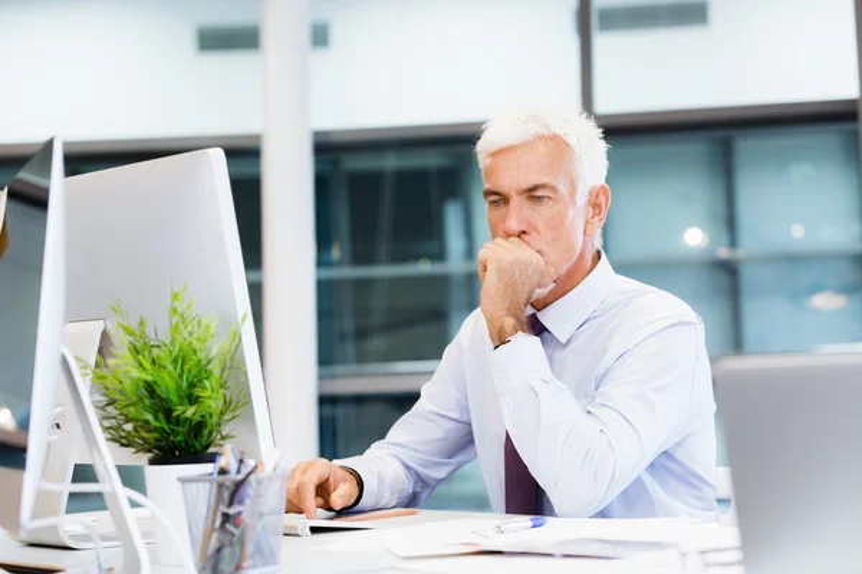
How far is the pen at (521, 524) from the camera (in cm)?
205.3
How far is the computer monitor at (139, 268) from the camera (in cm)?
200.2
